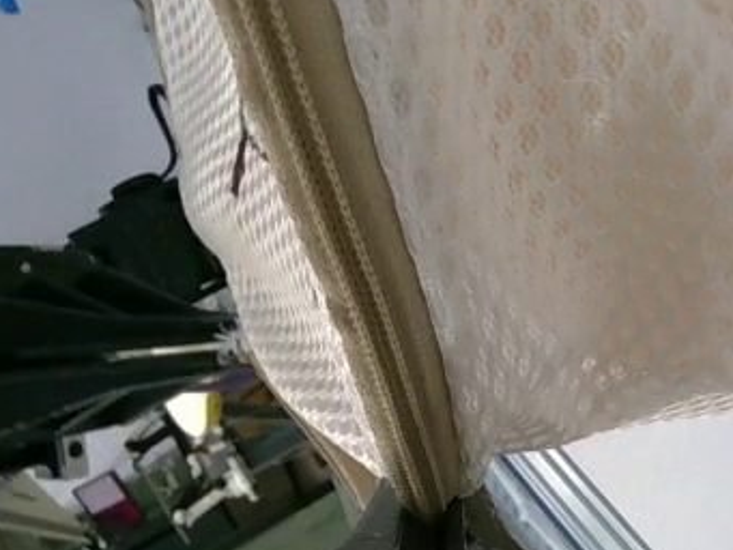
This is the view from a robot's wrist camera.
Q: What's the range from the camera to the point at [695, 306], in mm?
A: 127
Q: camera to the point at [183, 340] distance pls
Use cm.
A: 24.7
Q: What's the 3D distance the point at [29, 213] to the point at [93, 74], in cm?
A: 16.5
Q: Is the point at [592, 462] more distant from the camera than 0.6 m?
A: No
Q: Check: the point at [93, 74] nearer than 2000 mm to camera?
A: Yes
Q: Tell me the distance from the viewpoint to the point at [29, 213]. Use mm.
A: 912
